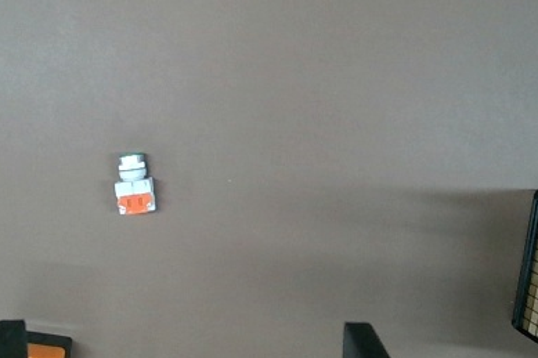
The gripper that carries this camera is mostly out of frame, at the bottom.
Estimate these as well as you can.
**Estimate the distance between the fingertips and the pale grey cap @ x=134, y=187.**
~39.9 centimeters

